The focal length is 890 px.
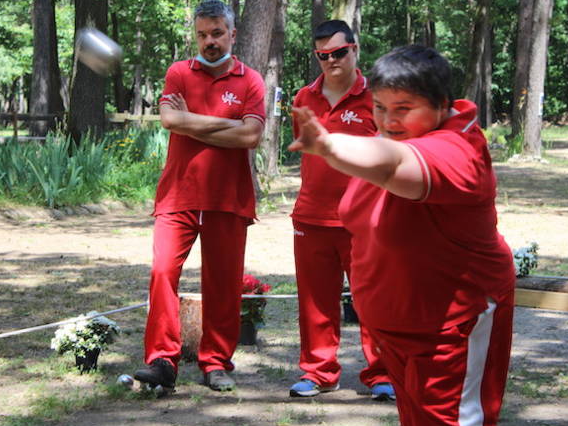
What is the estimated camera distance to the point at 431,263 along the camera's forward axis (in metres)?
2.48

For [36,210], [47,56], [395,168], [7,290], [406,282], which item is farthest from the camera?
[47,56]

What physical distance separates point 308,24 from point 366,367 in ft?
167

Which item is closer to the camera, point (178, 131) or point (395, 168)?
point (395, 168)

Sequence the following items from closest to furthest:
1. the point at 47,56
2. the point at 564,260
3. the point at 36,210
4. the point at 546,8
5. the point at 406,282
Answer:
the point at 406,282
the point at 564,260
the point at 36,210
the point at 546,8
the point at 47,56

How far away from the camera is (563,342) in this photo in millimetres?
6368

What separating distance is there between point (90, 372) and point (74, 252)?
513 centimetres

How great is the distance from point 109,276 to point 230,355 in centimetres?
395

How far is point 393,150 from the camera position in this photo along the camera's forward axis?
6.92 feet

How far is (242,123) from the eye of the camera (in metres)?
4.98

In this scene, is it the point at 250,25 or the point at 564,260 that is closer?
the point at 564,260

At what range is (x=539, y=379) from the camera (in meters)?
5.35

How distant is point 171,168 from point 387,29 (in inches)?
2232

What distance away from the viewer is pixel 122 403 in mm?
4903

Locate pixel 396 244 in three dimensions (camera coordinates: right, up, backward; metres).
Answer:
(0.31, -0.09, -2.48)

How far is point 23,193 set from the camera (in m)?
13.3

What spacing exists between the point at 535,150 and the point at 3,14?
3766 centimetres

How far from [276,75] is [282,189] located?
253 centimetres

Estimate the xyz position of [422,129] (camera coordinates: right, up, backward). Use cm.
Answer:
(38, 23, -244)

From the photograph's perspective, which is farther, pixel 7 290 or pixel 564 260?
pixel 564 260

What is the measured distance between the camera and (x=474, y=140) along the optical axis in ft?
7.95

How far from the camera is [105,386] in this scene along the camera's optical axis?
16.9 ft

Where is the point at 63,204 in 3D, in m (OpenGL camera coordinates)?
(-3.36, 0.13, -13.58)
